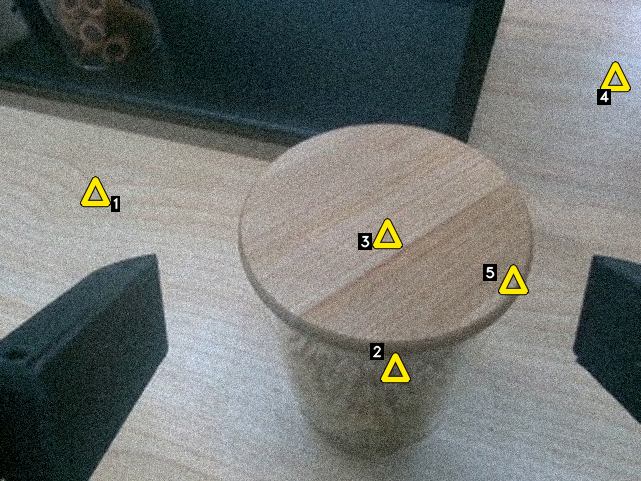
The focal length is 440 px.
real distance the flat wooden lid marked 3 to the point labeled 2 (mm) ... 29
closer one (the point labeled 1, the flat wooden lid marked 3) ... flat wooden lid marked 3
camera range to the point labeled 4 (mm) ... 262
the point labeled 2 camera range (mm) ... 92
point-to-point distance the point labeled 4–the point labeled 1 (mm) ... 310
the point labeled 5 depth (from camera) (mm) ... 85
